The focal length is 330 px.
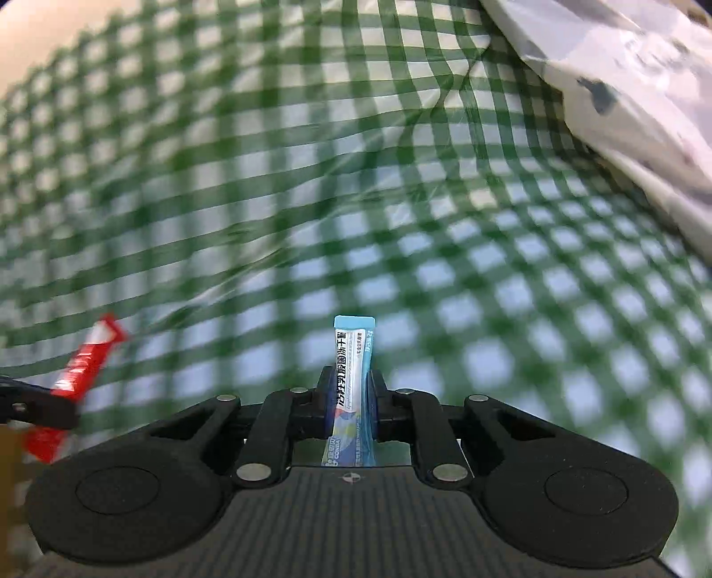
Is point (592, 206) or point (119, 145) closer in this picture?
point (119, 145)

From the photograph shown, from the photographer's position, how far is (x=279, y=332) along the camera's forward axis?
29.3 cm

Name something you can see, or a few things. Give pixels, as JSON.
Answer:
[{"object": "pale bag", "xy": [623, 80]}, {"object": "red packet", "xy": [85, 363]}]

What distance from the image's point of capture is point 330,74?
14.26 inches

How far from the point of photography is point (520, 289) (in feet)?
0.924

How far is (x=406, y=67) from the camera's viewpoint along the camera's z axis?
1.237 feet

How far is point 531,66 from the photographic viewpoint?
355mm

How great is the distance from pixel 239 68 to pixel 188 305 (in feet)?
0.984

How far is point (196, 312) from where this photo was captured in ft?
1.089

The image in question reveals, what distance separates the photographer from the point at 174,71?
12.58 inches

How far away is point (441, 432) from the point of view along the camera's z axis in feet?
0.237

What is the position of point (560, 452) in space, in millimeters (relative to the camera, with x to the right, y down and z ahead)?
(45, 33, 56)

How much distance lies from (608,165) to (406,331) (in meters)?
0.515

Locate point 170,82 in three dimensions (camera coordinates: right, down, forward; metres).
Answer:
(-0.240, -0.285, 0.323)

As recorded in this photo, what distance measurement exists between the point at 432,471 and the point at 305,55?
1.500 feet

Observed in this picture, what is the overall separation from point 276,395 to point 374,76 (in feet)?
1.414

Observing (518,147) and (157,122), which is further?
(518,147)

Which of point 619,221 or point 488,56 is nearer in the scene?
point 619,221
